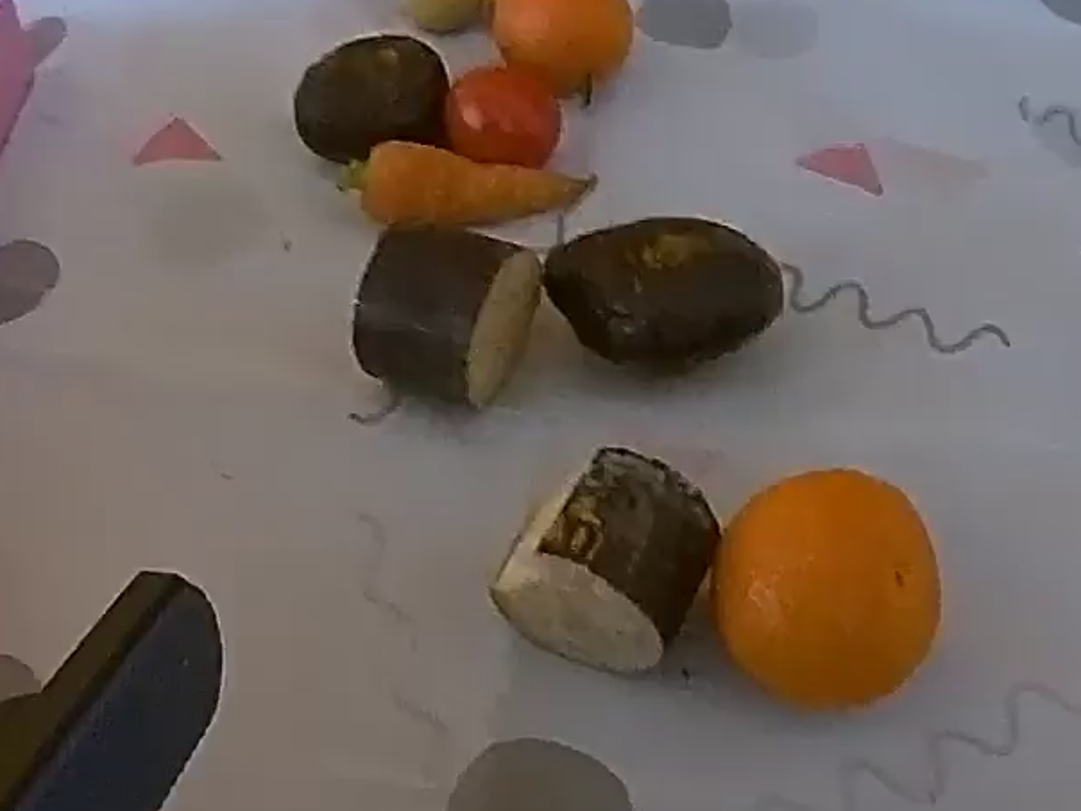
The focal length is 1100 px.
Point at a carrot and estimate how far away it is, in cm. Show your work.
Location: (408, 178)
Endpoints: (351, 183), (591, 183)
Size in pixels = 591 − 351 = 240 px
True size ≈ 6.1 cm
Depth = focal length × true size / size in pixels = 1100 × 6.1 / 240 = 28.0 cm
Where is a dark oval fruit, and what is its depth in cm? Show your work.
Location: (677, 290)
Endpoints: (546, 293), (783, 293)
Size in pixels = 783 − 546 = 237 px
True size ≈ 4.9 cm
Depth = focal length × true size / size in pixels = 1100 × 4.9 / 237 = 22.7 cm
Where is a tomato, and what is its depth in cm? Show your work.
Location: (498, 113)
Endpoints: (444, 111), (560, 119)
Size in pixels = √((560 − 444)² + (119 − 111)²) = 116 px
True size ≈ 3.0 cm
Depth = focal length × true size / size in pixels = 1100 × 3.0 / 116 = 28.4 cm
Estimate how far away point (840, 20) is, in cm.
35.0
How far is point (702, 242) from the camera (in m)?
0.235
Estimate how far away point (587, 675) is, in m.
0.183
